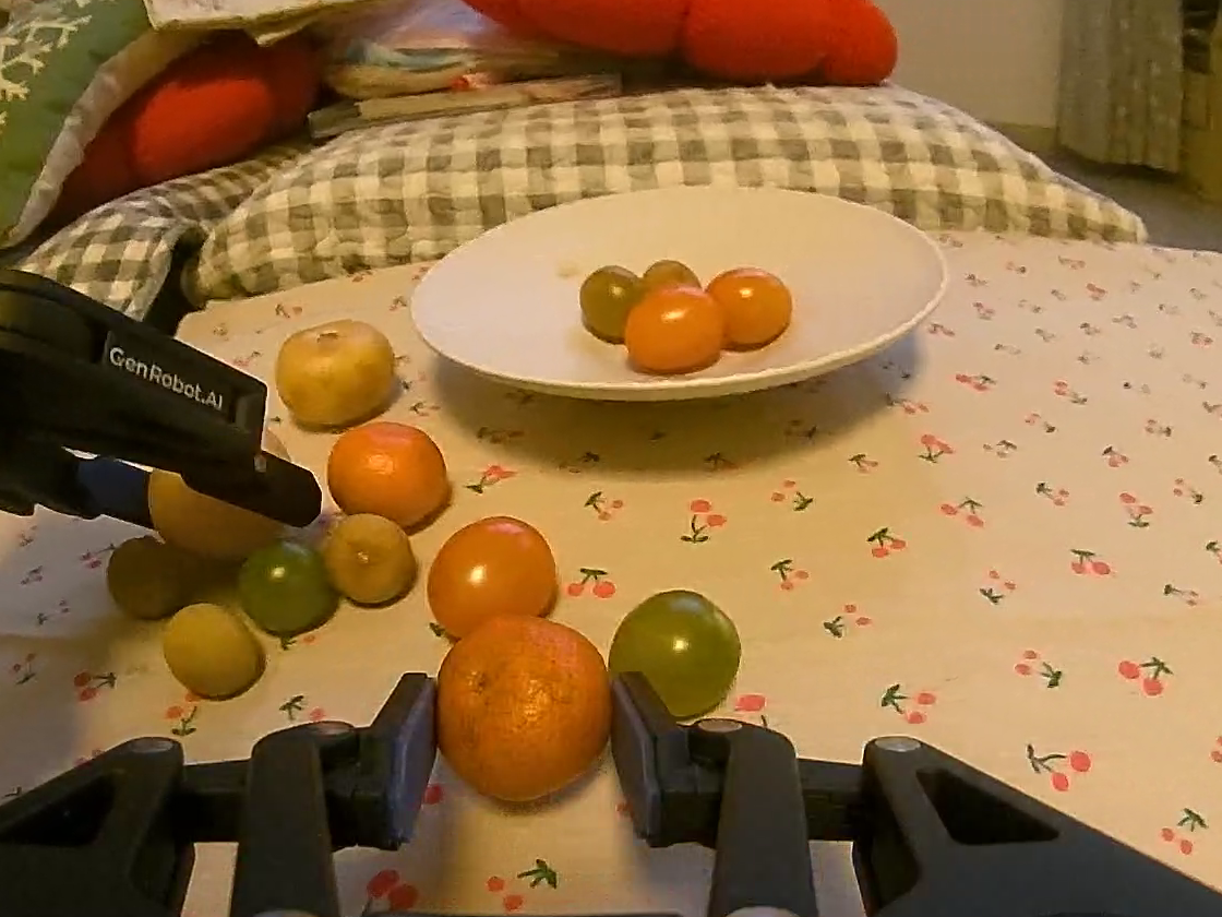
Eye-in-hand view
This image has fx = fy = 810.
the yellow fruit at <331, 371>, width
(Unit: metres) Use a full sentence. The yellow fruit at <331, 371> measures 0.050 metres across.
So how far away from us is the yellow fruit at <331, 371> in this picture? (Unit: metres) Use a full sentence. The yellow fruit at <331, 371> appears at a camera distance of 0.318 metres.
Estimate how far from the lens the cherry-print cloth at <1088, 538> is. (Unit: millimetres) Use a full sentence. From the viewpoint of this photo, the cherry-print cloth at <1088, 538> is 207 millimetres away.
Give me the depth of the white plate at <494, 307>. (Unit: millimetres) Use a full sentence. Measured from the camera, the white plate at <494, 307> is 339 millimetres away.
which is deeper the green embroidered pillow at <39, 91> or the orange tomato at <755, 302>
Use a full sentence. Comparing the green embroidered pillow at <39, 91> with the orange tomato at <755, 302>, the object at greater depth is the green embroidered pillow.
